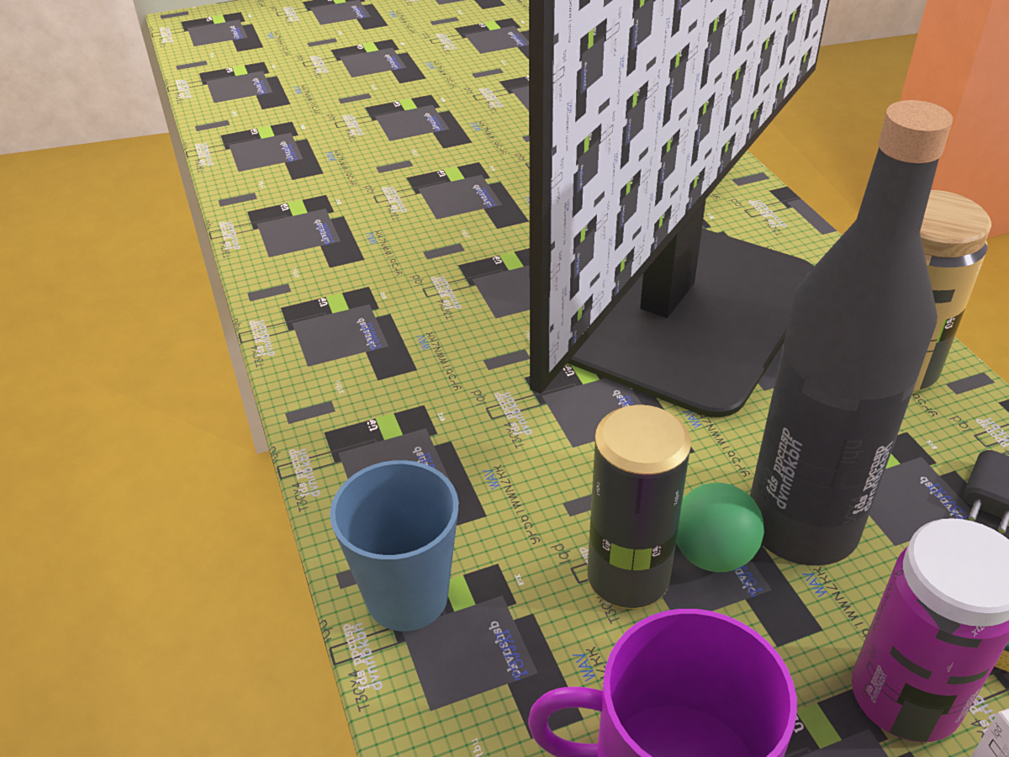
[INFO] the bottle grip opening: 74 millimeters
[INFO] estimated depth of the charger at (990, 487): 673 millimeters
